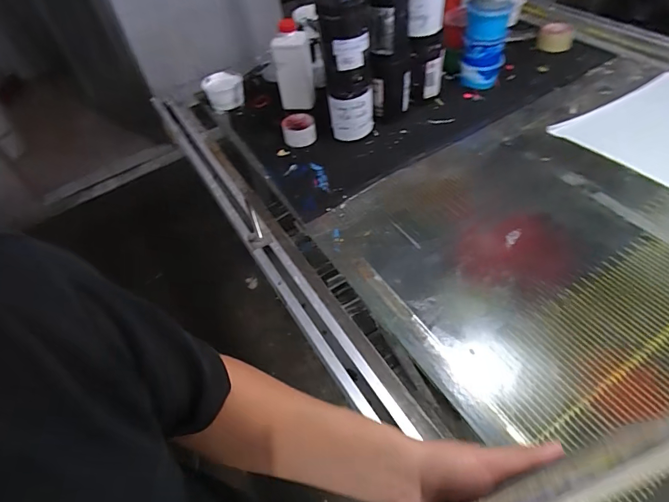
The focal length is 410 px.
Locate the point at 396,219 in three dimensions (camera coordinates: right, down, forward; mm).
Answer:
(129, -65, 834)

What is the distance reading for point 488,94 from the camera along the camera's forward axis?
1.156 m

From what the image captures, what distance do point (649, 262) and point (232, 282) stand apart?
1.519m

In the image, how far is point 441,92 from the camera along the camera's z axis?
3.727 feet

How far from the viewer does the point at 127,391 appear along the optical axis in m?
0.230

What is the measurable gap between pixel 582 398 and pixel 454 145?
63.5 cm

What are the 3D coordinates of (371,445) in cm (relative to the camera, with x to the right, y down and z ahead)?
(3.2, 16.8, 35.1)

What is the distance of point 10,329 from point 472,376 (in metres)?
0.593

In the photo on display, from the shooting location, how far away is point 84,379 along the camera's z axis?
0.204 meters

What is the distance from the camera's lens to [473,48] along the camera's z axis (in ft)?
3.580

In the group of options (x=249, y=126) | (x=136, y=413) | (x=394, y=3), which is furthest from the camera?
(x=249, y=126)

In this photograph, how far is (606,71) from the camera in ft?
3.924

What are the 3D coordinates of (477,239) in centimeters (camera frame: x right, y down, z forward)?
(28.3, -2.4, 80.4)

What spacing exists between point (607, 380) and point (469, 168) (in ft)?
1.686

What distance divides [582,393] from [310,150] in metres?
0.754

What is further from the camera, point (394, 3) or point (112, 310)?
point (394, 3)

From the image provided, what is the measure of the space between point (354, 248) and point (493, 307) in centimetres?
28.2

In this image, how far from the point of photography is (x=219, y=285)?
1911 mm

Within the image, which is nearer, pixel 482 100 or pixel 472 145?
pixel 472 145

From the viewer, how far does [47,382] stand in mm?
188

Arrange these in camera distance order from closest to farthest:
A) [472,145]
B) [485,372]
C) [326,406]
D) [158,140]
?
[326,406] → [485,372] → [472,145] → [158,140]

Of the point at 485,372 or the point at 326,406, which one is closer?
the point at 326,406

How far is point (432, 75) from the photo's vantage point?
107.8cm
